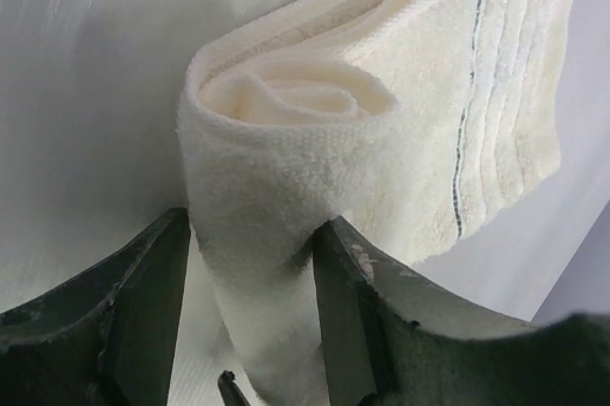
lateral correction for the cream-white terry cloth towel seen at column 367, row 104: right
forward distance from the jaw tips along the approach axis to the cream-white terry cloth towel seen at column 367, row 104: 0.5 inches
